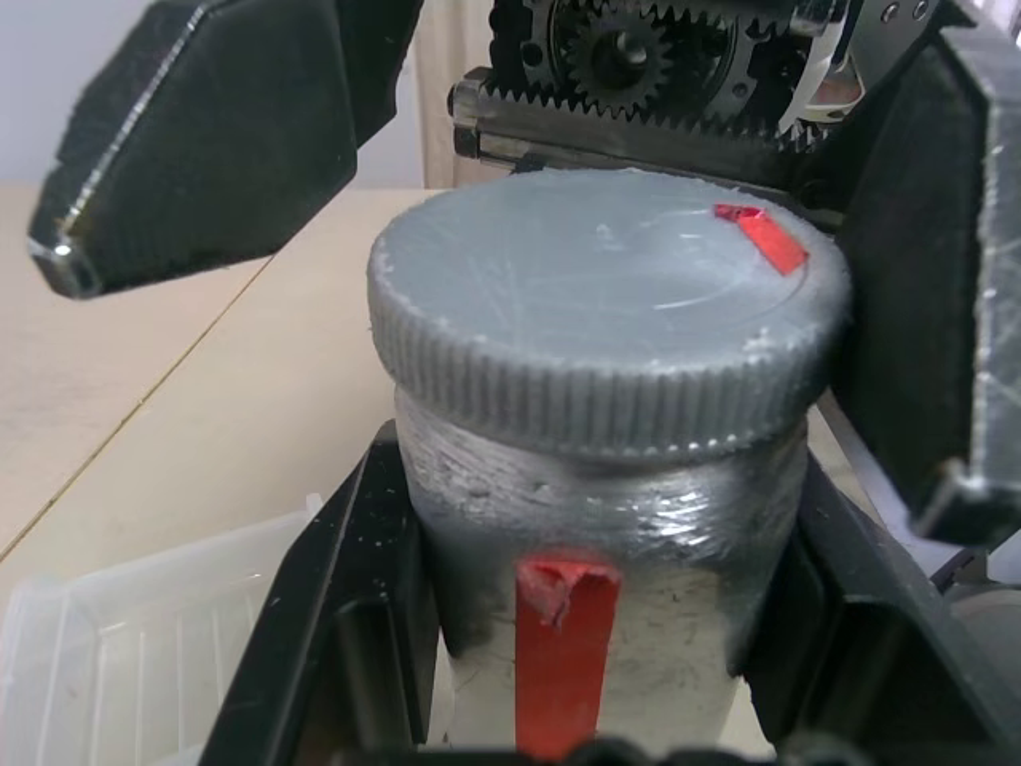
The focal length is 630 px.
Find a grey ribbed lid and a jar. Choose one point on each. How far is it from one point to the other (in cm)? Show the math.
Grey ribbed lid: at (611, 310), depth ≈ 5.4 cm
Jar: at (608, 602), depth ≈ 5.9 cm
Difference across the image ≈ 2.7 cm
Depth difference = 5.9 - 5.4 = 0.5 cm
Distance = sqrt(difference across the image^2 + depth difference^2) = sqrt(2.7^2 + 0.5^2) = 2.7 cm
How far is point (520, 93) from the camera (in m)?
0.108
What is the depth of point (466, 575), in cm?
6.5
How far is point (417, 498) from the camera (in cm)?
6.6
